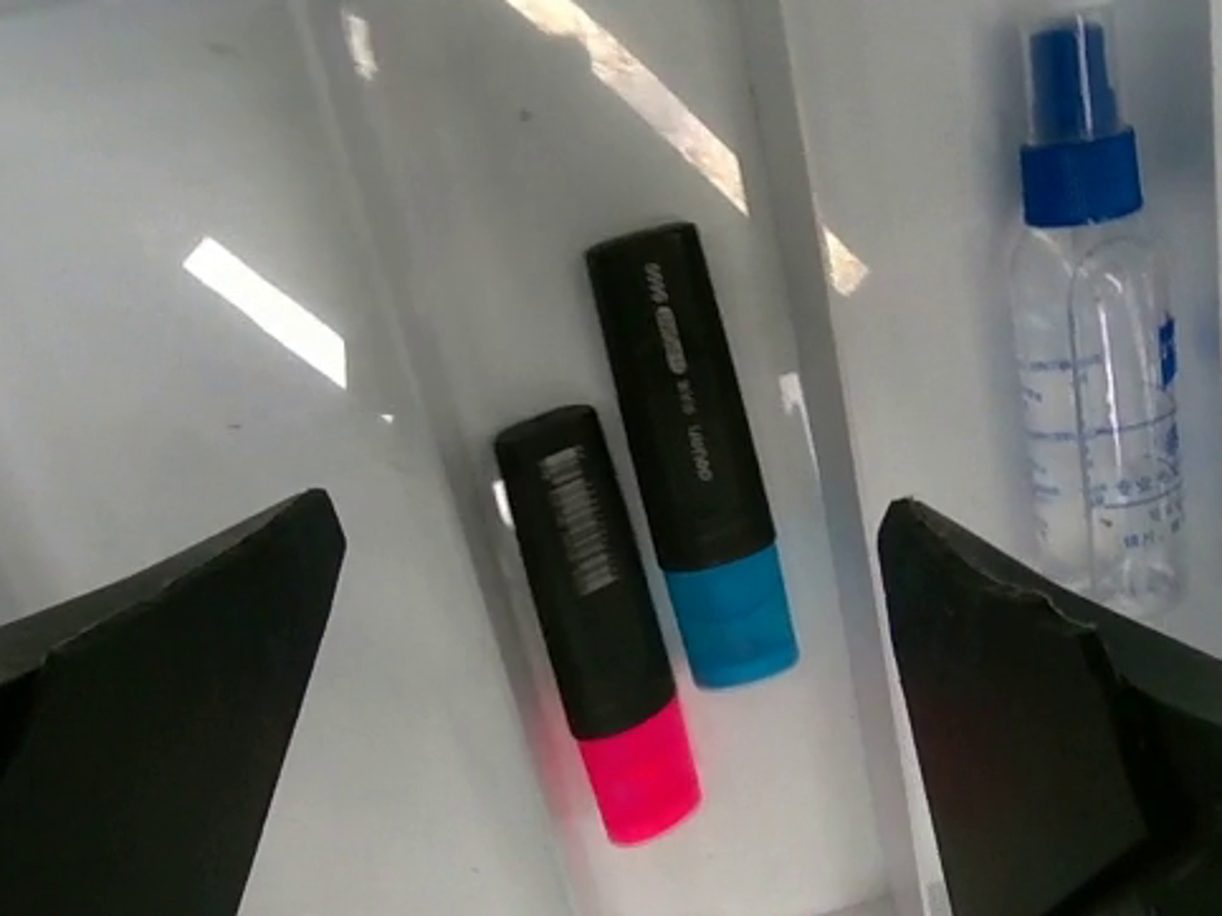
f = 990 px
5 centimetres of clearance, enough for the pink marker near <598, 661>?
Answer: Yep.
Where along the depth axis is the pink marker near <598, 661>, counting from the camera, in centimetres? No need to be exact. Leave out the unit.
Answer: 22
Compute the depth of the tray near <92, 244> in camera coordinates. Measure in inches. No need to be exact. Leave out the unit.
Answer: 8
